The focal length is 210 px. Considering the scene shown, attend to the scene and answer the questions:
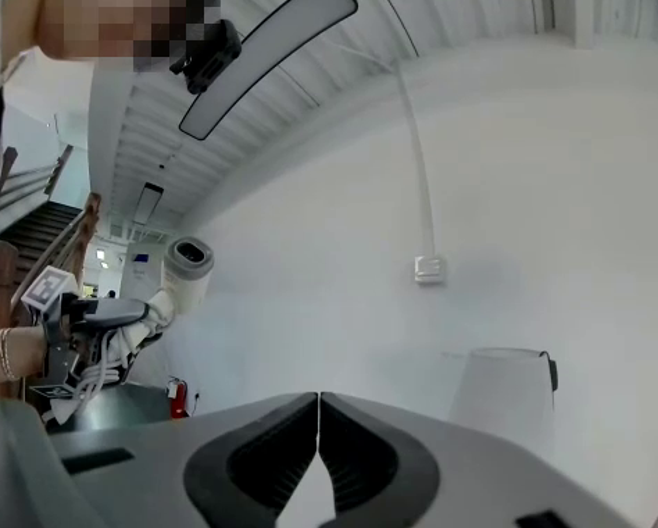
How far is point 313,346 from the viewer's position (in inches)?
34.48

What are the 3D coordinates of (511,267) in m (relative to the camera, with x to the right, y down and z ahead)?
(0.538, -0.005, 0.512)

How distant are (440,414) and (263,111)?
2123 mm

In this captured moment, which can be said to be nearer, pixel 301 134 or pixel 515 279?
pixel 515 279

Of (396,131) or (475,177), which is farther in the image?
(396,131)

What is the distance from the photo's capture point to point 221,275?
1659mm

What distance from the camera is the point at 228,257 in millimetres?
1643

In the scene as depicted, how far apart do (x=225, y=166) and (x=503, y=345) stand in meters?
2.69

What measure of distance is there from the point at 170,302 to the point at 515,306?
2.614 feet

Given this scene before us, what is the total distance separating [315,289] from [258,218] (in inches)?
31.85

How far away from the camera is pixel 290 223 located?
1203 millimetres

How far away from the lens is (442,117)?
772 mm

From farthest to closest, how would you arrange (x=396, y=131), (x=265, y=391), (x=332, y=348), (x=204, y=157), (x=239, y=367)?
(x=204, y=157) → (x=239, y=367) → (x=265, y=391) → (x=396, y=131) → (x=332, y=348)

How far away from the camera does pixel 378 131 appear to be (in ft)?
3.19

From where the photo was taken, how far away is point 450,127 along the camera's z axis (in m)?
0.74

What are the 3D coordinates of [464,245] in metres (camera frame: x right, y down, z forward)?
(0.434, -0.069, 0.616)

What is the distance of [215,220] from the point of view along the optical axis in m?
2.08

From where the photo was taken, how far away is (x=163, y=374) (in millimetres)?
2445

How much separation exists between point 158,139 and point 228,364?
2277 mm

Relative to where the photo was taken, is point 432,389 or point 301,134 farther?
point 301,134

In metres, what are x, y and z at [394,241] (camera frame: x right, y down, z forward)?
(0.247, -0.089, 0.776)

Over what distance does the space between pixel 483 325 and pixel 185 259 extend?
723 millimetres

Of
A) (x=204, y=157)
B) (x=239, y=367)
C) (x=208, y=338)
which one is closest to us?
(x=239, y=367)
